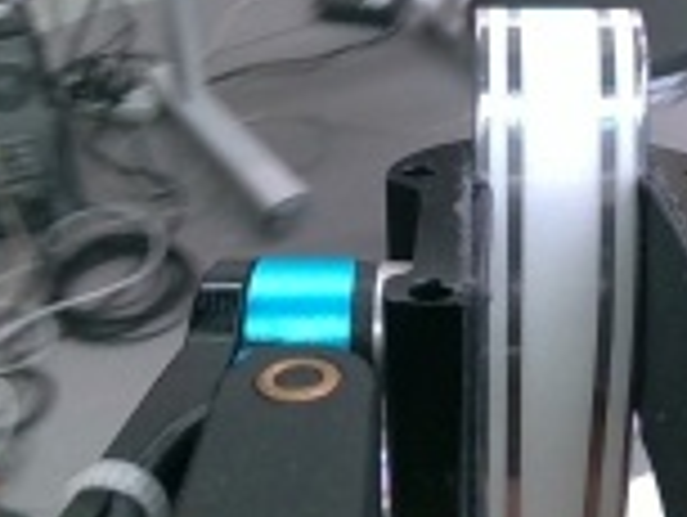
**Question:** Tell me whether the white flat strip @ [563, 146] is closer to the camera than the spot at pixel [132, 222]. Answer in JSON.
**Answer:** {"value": true}

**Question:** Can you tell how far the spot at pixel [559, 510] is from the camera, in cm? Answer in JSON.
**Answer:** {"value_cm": 10.0}

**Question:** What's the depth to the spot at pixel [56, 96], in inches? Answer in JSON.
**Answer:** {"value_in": 58.3}

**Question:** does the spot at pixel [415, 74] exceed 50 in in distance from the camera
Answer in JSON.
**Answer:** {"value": true}

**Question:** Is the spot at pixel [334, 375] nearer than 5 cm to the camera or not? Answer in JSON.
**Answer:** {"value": false}

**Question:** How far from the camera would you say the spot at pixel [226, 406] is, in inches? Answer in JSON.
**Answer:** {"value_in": 2.8}

